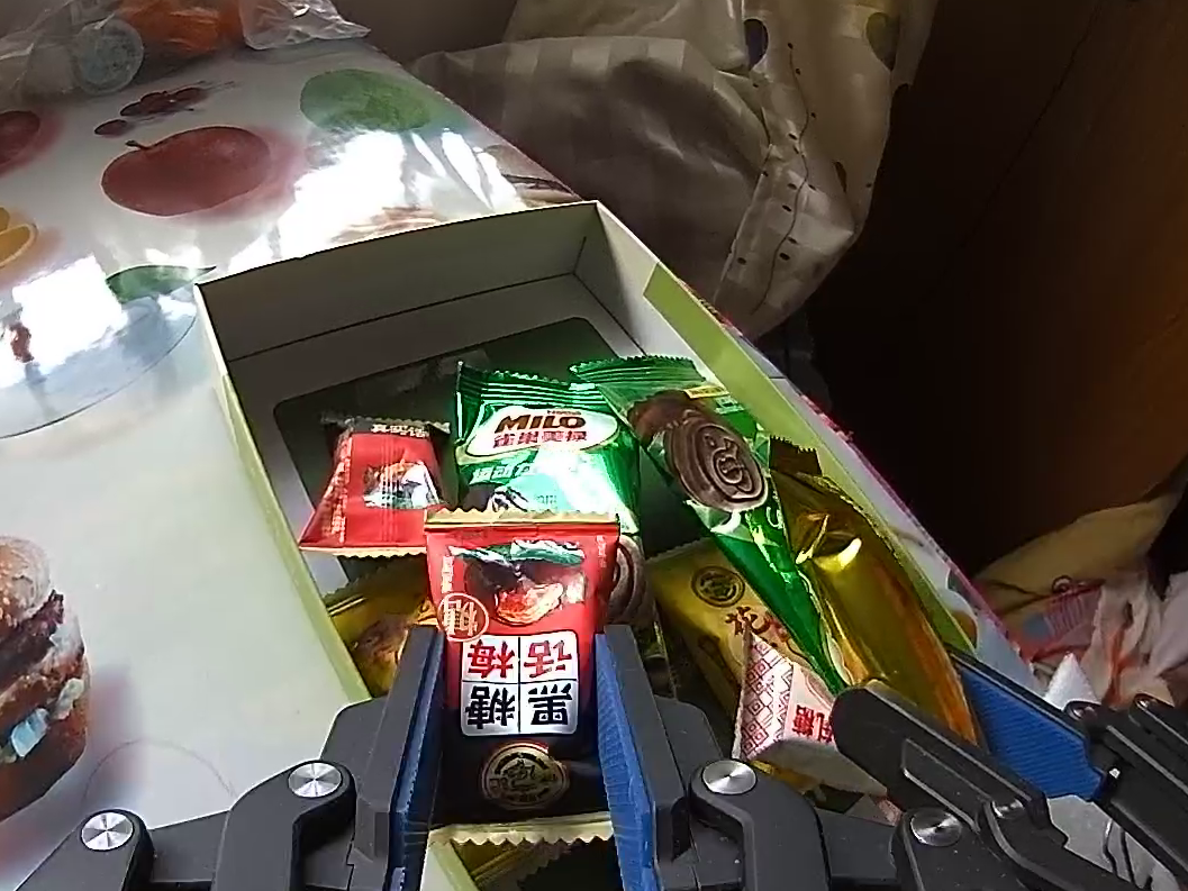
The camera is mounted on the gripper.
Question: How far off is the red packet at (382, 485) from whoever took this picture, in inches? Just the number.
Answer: 6.6

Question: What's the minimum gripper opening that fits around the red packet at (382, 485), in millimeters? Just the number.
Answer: 28

